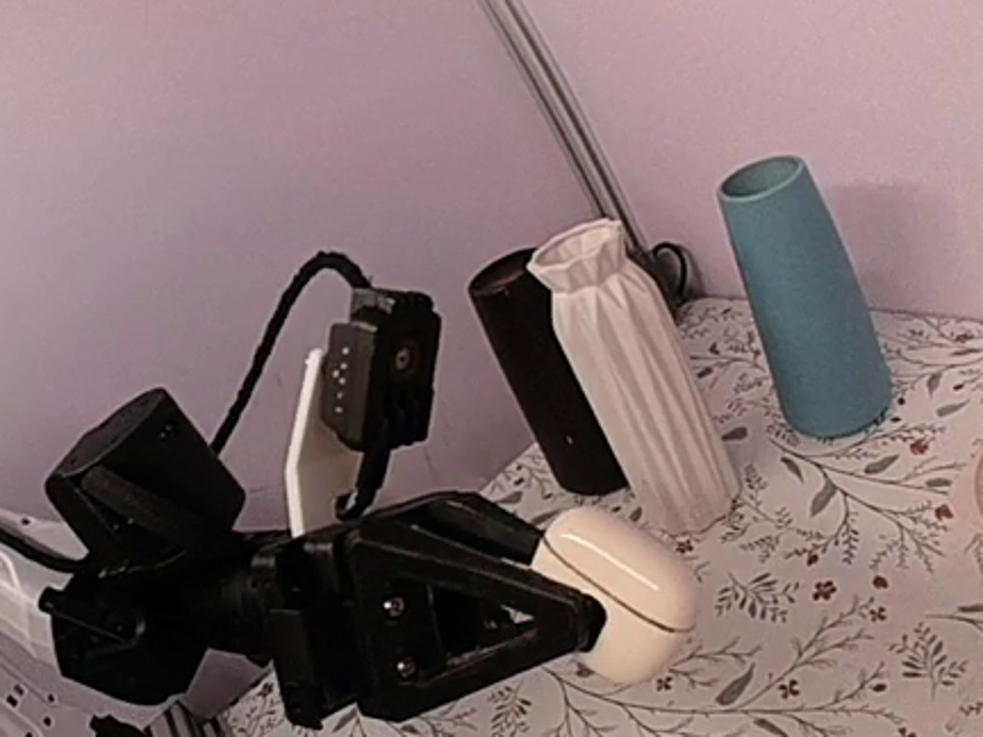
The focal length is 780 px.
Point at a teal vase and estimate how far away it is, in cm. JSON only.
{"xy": [808, 305], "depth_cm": 49.2}
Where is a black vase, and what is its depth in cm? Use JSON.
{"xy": [510, 299], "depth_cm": 58.9}
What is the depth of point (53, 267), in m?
0.65
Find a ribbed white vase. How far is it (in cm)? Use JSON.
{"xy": [610, 317], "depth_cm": 48.9}
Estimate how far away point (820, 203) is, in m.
0.47
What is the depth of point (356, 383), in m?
0.26
